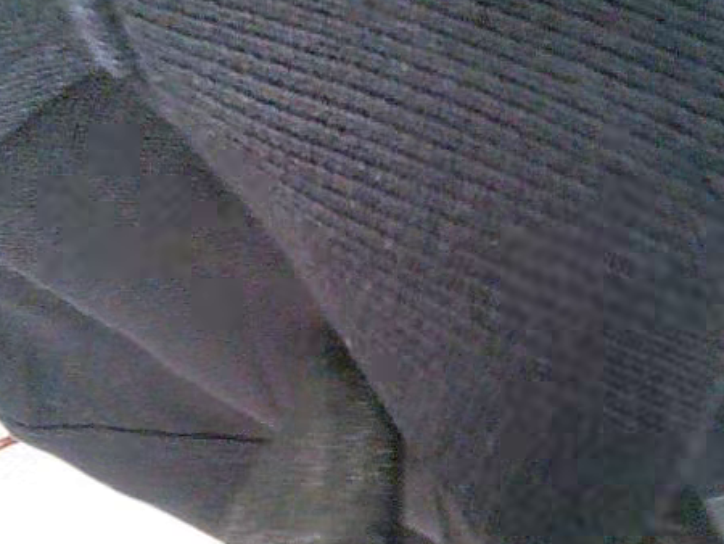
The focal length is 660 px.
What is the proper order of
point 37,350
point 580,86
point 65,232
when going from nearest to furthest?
point 580,86 < point 65,232 < point 37,350

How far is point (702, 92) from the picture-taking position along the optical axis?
5.2 cm

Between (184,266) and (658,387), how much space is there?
6.9cm

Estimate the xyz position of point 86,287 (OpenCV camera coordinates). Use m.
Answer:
(-0.043, 0.003, 0.104)

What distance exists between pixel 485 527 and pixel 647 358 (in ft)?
0.072

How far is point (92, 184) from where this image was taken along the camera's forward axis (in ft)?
0.305

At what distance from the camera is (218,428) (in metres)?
0.130

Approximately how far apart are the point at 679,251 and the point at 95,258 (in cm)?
8.2

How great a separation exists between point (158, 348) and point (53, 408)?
0.043m

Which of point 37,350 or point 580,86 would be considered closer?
point 580,86

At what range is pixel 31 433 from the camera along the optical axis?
5.44 inches

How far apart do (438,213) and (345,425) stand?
0.074ft

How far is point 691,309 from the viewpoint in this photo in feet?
0.173

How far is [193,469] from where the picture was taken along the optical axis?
0.136m

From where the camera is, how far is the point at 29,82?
0.084m

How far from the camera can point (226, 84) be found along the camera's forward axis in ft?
0.189

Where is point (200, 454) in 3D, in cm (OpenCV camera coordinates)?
(-3.3, 3.8, 13.3)

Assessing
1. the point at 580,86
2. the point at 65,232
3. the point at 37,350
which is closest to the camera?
the point at 580,86

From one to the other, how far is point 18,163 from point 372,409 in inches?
2.52

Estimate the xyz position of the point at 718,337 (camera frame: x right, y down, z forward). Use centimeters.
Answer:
(3.0, 0.6, 5.2)

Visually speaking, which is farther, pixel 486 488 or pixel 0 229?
pixel 0 229

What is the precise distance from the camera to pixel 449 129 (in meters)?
0.054

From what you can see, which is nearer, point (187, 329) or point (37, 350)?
point (187, 329)
